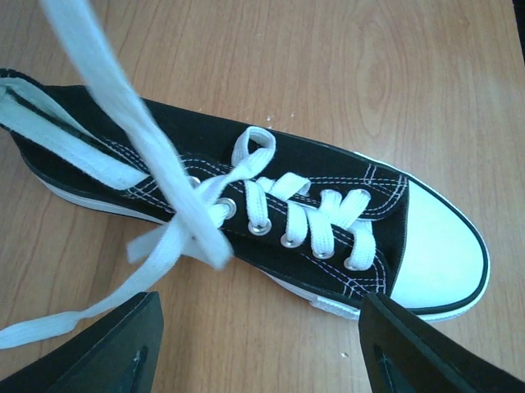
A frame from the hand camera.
(1) Sliding the shoe away from the white toe cap seen at <444, 258>? Push it left or right, as the camera sees it?
Solution: left
(2) In a frame centered on the white toe cap seen at <444, 258> with image x pointing right, is the x coordinate of the shoe positive or negative?
Solution: negative
